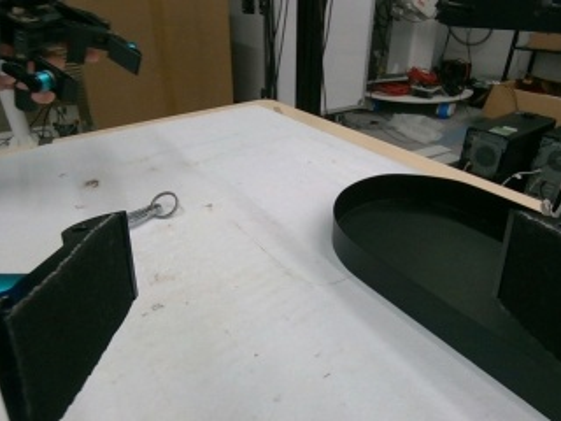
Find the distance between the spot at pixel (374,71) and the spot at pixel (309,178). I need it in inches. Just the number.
113
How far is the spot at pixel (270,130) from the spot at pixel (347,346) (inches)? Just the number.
17
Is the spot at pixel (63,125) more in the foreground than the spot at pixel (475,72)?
yes
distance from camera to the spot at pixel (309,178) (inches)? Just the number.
18
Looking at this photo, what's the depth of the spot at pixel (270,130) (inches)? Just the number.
24
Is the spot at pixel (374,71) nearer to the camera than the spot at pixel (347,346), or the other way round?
spot at pixel (347,346)
